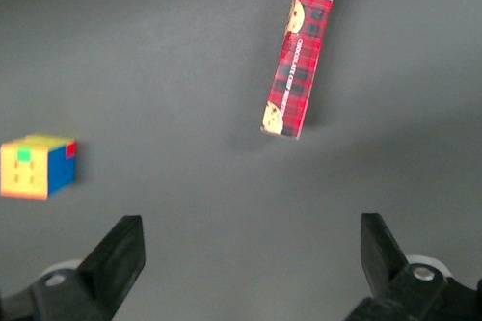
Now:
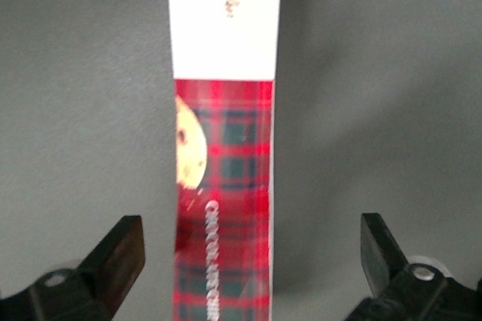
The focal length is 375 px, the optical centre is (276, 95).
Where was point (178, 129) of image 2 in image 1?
[294, 10]
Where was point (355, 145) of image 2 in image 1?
[349, 56]
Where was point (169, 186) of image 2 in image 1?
[257, 55]
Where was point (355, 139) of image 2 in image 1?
[350, 53]
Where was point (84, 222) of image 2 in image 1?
[211, 64]
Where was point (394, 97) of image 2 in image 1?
[373, 37]
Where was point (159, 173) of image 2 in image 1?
[254, 48]
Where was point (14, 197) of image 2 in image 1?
[181, 44]
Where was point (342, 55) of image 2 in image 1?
[353, 12]
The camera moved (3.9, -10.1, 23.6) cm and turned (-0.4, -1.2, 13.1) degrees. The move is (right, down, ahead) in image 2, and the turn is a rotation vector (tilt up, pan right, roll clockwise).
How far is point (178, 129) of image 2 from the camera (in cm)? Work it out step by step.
Match in image 1: (294, 10)
Lens distortion: small
Without the rotation = (294, 10) rotated by (0.4, 1.2, -13.1) degrees = (282, 4)
Shift in y = 4 - 129 = -125 px
Pixels from centre = 4 - 95 = -91 px
Depth = (focal length * move down - pixels from centre * move ahead) / shift = (375 * (-10.1) - (-91) * 23.6) / (-125) = (-3787.5 - (-2147.6)) / (-125) = -1639.9 / (-125) = 13.1 cm
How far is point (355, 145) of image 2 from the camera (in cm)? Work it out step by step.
Match in image 1: (349, 56)
Lens distortion: small
Without the rotation = (349, 56) rotated by (0.4, 1.2, -13.1) degrees = (346, 37)
Shift in y = 37 - 145 = -108 px
Pixels from centre = 37 - 95 = -58 px
Depth = (focal length * move down - pixels from centre * move ahead) / shift = (375 * (-10.1) - (-58) * 23.6) / (-108) = (-3787.5 - (-1368.8)) / (-108) = -2418.7 / (-108) = 22.4 cm
